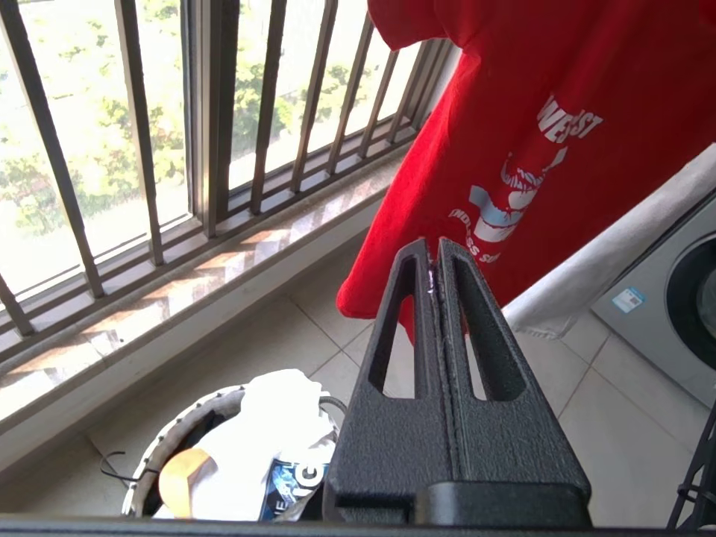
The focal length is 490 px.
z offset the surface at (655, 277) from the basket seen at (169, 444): 540 mm.
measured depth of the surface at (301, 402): 875 mm.
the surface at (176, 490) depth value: 815 mm.
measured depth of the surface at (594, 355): 1520 mm.
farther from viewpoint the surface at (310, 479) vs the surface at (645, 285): The surface at (645, 285).
